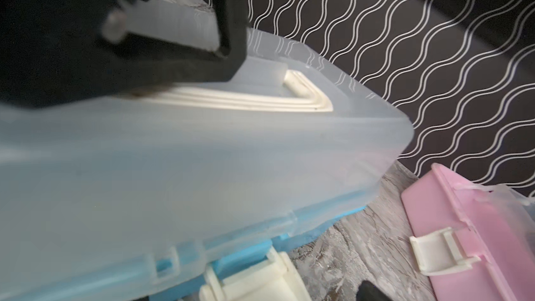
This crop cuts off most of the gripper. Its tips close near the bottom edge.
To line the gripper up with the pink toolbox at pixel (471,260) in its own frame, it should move 9.5 inches to the right and 3.9 inches down.
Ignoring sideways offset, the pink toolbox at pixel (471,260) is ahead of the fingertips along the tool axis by 4.4 inches.
